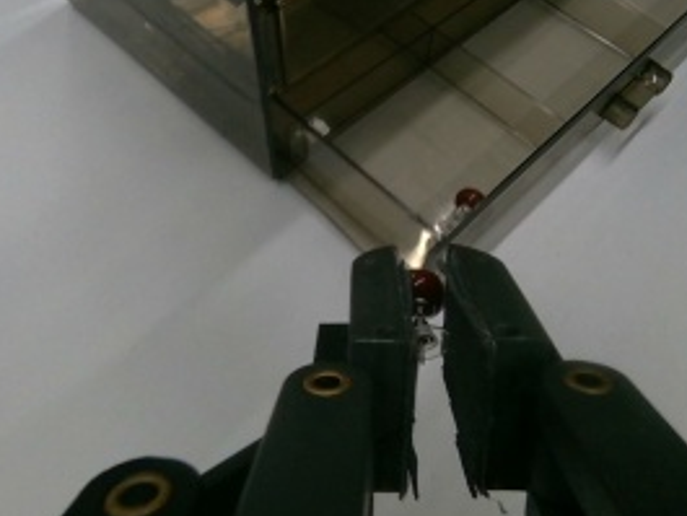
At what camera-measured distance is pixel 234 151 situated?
202mm

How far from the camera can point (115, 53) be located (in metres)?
0.225

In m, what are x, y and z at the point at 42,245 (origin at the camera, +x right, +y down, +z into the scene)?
(-0.096, -0.004, 0.182)

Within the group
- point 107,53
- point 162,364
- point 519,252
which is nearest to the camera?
point 162,364

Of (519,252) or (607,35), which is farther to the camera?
(607,35)

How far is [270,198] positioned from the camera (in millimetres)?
193

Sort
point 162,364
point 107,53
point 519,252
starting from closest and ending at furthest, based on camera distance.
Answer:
point 162,364
point 519,252
point 107,53

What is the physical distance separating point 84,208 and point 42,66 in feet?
0.239

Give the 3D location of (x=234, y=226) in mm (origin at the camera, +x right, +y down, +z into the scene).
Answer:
(-36, -10, 187)

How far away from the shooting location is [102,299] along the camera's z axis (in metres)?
0.174

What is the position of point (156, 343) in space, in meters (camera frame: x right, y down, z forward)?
(-0.055, 0.025, 0.167)

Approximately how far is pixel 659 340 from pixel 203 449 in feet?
0.457

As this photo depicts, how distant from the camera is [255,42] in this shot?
0.145 metres

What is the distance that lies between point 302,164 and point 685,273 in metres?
0.133

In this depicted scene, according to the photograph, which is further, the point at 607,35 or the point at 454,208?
the point at 607,35

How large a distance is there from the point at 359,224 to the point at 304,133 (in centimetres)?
3.4

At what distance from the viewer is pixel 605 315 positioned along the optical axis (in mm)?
174

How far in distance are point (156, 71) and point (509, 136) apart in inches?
5.23

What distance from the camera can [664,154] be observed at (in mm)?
208

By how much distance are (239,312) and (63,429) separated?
5.7 centimetres

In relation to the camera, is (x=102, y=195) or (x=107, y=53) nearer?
(x=102, y=195)

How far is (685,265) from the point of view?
184mm

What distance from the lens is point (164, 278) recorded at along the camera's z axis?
17.7 centimetres
